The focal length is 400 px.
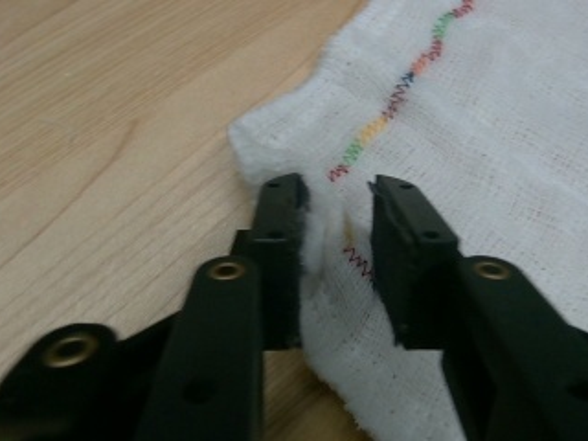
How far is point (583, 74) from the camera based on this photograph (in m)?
0.140

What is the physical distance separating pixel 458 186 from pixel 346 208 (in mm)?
32

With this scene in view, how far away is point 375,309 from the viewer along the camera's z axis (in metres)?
0.095

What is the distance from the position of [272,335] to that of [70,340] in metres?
0.034

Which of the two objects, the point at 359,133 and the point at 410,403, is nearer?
the point at 410,403

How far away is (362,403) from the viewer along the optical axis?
87 millimetres

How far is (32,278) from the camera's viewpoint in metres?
0.104

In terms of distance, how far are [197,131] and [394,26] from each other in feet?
0.252

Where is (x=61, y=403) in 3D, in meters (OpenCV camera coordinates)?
(-0.030, 0.023, 0.052)

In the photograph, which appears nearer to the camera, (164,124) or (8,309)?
(8,309)

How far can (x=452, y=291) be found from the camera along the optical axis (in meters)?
0.072

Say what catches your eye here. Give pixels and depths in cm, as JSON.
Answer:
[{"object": "cloth", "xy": [544, 138], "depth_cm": 12.4}]

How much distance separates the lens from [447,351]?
0.074 meters

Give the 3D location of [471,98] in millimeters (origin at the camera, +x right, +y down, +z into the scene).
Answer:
(57, -39, 124)

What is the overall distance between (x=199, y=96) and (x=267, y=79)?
2.3cm

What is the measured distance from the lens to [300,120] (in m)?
0.117

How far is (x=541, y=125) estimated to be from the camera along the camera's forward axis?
0.418 ft

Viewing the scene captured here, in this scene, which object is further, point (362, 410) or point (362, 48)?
point (362, 48)
